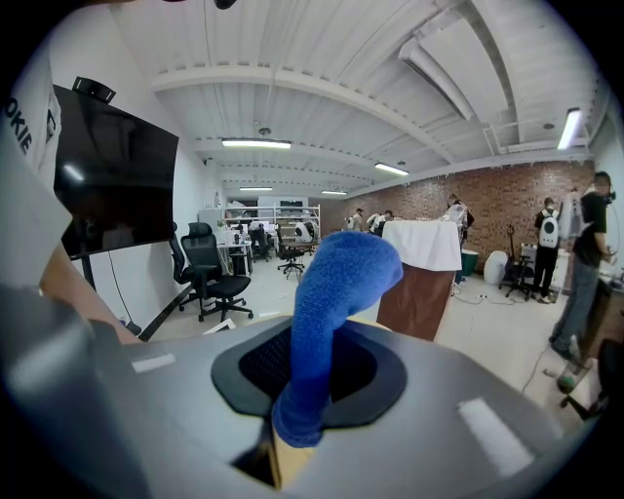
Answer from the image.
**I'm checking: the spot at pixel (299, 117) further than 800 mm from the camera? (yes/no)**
yes

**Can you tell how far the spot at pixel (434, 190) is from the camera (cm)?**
About 301.4 cm.

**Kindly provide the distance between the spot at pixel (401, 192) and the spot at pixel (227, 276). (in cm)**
About 476.5 cm apart.

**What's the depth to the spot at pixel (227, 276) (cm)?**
It's roughly 166.7 cm from the lens.

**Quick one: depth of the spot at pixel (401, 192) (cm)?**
392.2 cm from the camera.

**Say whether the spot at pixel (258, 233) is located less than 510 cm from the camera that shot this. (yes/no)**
yes

